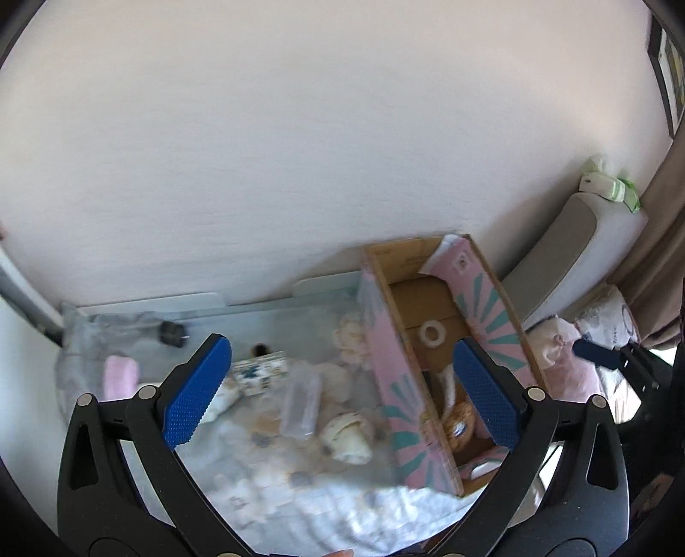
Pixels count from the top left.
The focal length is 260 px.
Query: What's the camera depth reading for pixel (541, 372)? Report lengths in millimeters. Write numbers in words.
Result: Two hundred twenty-four millimetres.
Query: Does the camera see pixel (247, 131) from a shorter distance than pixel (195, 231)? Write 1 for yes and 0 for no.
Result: 1
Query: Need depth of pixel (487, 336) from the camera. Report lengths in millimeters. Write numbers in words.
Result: Three hundred eighteen millimetres.
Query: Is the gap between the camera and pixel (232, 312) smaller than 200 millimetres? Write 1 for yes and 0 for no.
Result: 0
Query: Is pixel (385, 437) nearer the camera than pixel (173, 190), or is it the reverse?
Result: Pixel (173, 190).
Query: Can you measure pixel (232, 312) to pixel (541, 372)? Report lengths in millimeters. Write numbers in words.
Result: Three hundred eighty-two millimetres.
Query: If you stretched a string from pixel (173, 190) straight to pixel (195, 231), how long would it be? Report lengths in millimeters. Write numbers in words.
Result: Forty-five millimetres.
